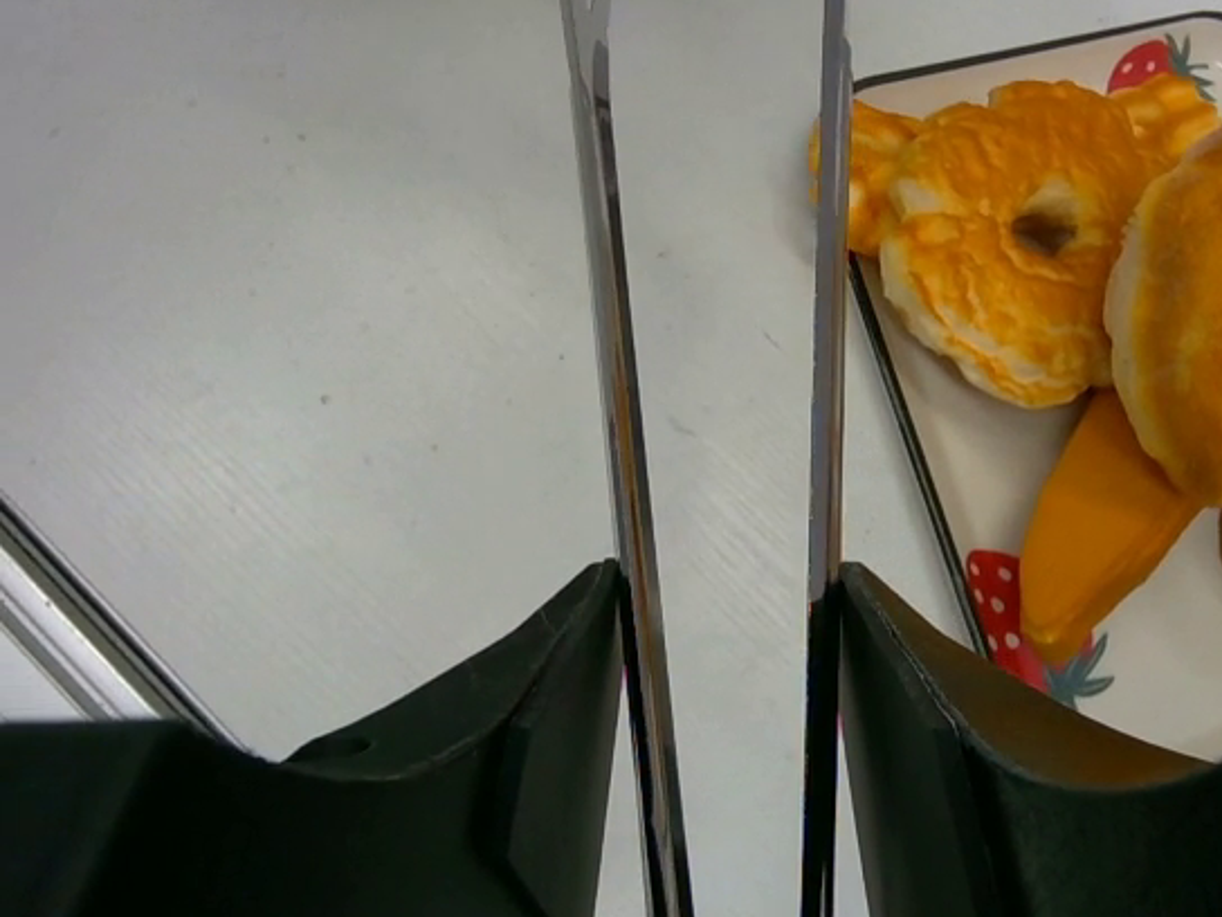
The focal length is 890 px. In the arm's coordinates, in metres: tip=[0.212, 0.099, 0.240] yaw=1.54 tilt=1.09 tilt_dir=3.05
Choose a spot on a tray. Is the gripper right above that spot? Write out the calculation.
Tray: pixel (1175, 670)
Spot straight below the gripper: (666, 610)
Offset right in the image ≈ 0.227 m
Offset up in the image ≈ -0.026 m
Image right, in the arm's axes = (cos(yaw), sin(yaw)) = (cos(1.54), sin(1.54)) = (0.031, 1.000)
Image up, in the arm's axes = (-sin(yaw), cos(yaw)) = (-1.000, 0.031)
Move = offset right · image right + offset up · image up = 0.227 · (0.031, 1.000) + (-0.026) · (-1.000, 0.031) = (0.033, 0.226) m
Target = tip + move = (0.212, 0.099) + (0.033, 0.226) = (0.245, 0.325) m
Length of the move = √(0.033² + 0.226²) = 0.228 m
Lined up (within 0.02 m)? 0.228 ≥ 0.02, so no
